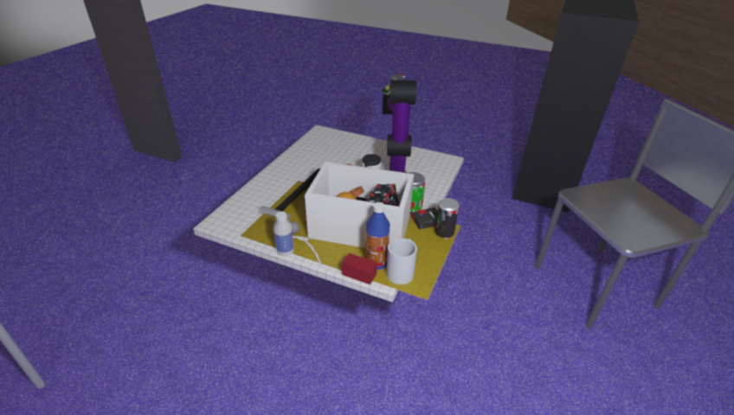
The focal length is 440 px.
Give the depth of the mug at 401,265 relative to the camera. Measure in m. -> 1.24
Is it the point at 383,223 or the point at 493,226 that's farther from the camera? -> point at 493,226
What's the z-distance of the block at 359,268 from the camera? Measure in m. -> 1.26
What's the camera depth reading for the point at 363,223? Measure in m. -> 1.35
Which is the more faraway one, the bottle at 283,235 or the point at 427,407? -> point at 427,407
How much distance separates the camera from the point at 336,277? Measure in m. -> 1.31
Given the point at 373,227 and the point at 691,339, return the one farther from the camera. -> point at 691,339
